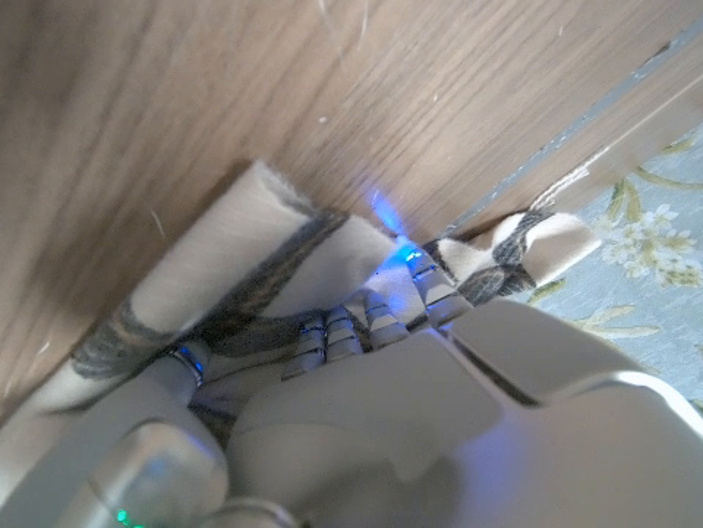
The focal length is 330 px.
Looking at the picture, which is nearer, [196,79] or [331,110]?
[196,79]

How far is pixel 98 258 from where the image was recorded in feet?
0.277

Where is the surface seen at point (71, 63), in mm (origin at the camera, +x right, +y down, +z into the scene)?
(-49, -32, 52)

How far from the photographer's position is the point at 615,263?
16.37 inches

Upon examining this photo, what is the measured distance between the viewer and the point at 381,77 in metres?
0.096

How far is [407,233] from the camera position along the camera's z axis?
0.646 feet

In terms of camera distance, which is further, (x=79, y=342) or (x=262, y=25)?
(x=79, y=342)

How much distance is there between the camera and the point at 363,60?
0.088 meters

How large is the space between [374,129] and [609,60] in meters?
0.132

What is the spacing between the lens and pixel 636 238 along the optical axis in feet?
1.348

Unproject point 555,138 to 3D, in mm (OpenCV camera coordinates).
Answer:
(116, -66, 207)

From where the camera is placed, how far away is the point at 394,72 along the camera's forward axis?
0.320ft

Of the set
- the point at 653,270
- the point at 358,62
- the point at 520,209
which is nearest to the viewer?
the point at 358,62

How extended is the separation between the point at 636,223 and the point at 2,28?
1.710 feet

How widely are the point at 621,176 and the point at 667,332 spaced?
0.526 feet

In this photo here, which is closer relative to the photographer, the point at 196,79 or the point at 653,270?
the point at 196,79

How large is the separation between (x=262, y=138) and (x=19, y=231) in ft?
0.201

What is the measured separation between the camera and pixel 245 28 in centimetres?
6.5

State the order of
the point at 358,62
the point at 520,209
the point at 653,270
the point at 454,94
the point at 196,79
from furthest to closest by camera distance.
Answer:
the point at 653,270
the point at 520,209
the point at 454,94
the point at 358,62
the point at 196,79

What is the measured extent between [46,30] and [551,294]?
1.619ft

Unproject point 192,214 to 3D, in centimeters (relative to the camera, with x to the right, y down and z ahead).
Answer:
(-4.6, -1.3, 8.9)

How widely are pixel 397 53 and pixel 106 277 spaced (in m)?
0.104

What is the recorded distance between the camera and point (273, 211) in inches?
3.71
